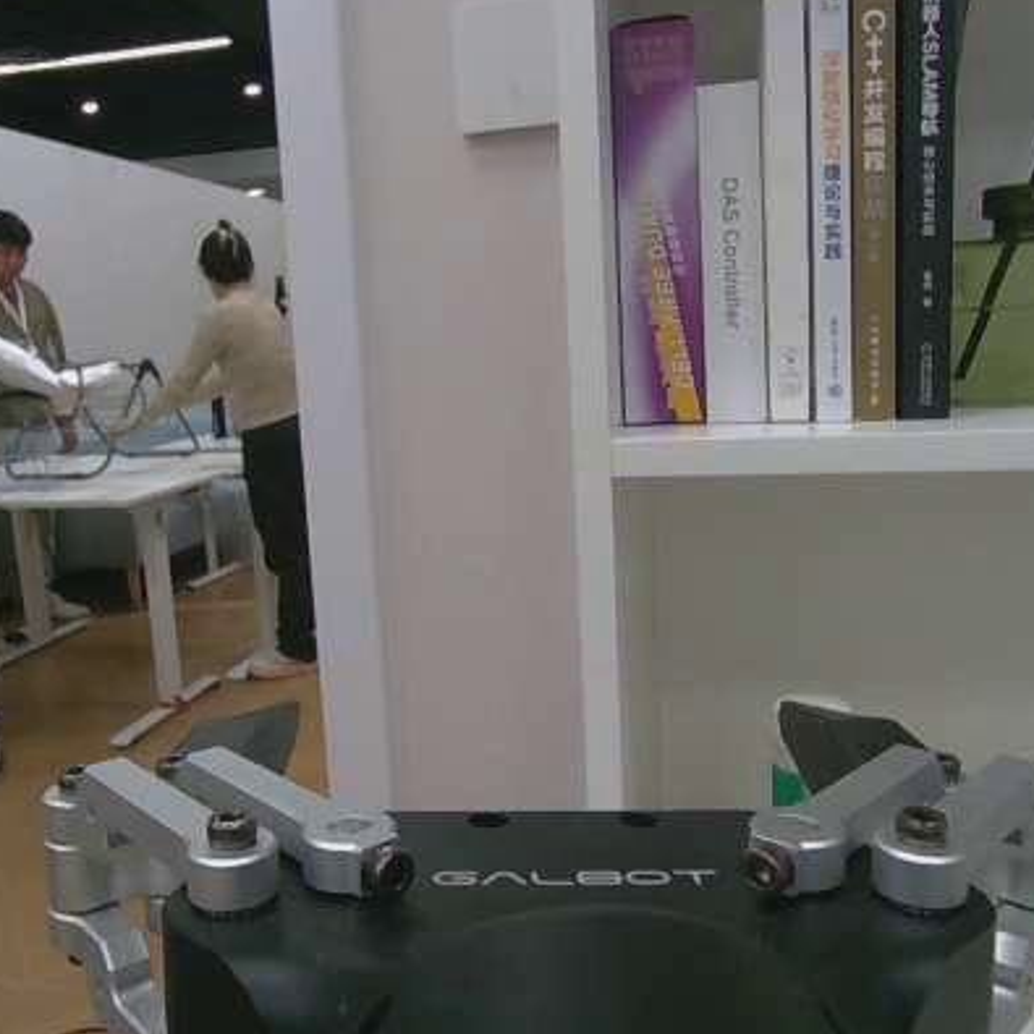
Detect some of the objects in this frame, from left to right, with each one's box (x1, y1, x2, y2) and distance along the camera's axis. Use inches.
1. purple box: [610, 16, 704, 424], 20.4 in
2. white book: [696, 81, 767, 424], 20.2 in

